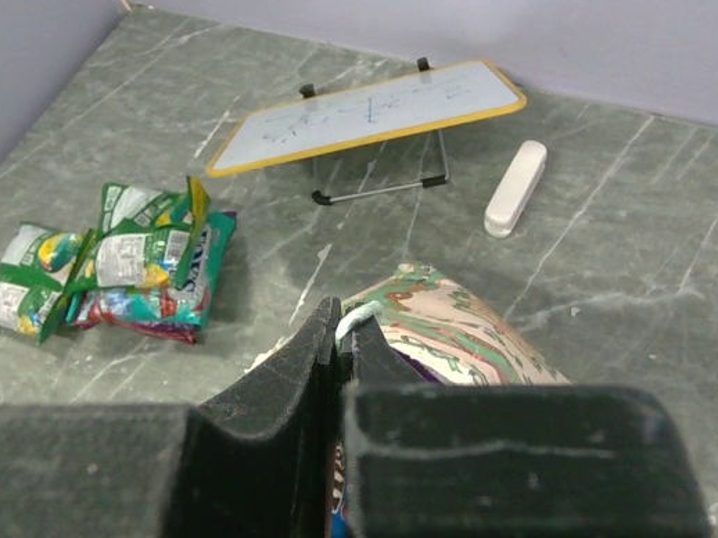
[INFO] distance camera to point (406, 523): 0.037 m
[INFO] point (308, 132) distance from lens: 0.538 m
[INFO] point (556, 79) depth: 0.624 m
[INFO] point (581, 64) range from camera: 0.591 m
